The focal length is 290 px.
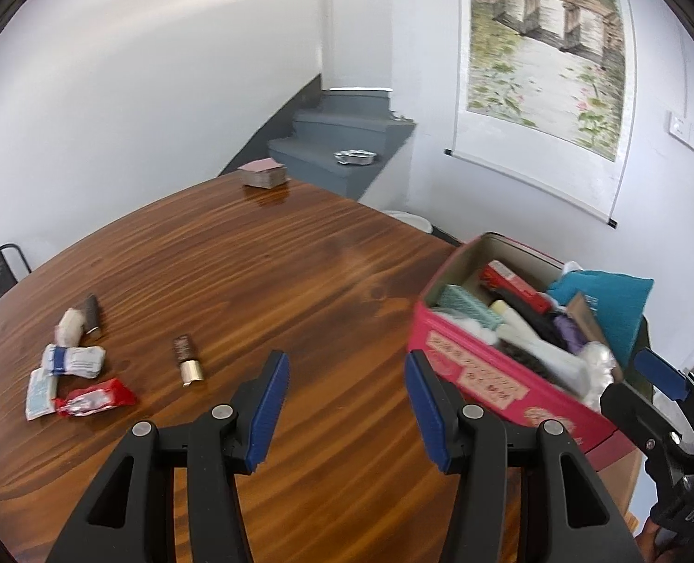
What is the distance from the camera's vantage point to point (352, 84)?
1.566m

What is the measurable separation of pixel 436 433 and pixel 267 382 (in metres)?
0.057

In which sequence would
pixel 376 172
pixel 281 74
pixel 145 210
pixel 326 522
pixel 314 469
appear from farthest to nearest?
pixel 281 74 > pixel 376 172 > pixel 145 210 > pixel 314 469 > pixel 326 522

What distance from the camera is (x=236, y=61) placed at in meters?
1.294

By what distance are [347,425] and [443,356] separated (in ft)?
0.306

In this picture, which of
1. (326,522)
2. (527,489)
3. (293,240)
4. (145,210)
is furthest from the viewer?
(145,210)

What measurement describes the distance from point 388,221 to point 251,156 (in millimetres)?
1679

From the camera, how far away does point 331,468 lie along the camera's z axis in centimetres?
17.0

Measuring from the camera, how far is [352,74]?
1.518m

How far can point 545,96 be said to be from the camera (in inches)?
26.77

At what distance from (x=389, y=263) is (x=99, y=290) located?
0.447m

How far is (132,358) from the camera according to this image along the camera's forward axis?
23.6 cm

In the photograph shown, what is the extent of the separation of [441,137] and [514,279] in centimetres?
115.0

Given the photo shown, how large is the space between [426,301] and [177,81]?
6.039 feet

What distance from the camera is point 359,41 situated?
132.8cm

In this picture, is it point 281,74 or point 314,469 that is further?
point 281,74

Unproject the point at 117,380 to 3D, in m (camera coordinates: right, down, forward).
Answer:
(-0.204, 0.088, 0.181)

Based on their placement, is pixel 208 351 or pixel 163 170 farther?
pixel 163 170

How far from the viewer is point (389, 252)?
379 millimetres

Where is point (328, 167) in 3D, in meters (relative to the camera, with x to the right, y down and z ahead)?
(-0.090, -0.564, 1.326)

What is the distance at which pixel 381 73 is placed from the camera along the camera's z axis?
1346 mm

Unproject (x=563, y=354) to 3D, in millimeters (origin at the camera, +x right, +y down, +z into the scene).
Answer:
(151, 50, 152)
